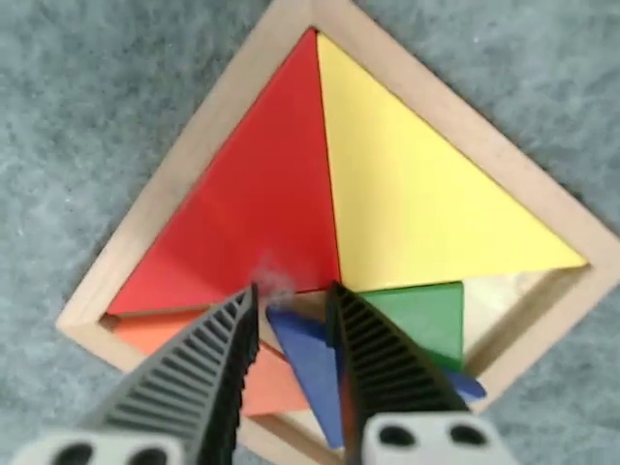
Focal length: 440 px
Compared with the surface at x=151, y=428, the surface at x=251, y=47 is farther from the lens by 26 millimetres.
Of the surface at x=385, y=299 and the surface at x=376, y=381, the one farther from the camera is the surface at x=385, y=299.
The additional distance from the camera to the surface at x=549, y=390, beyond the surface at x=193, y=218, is 22 millimetres.
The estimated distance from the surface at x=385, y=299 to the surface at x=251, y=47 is 76 millimetres.
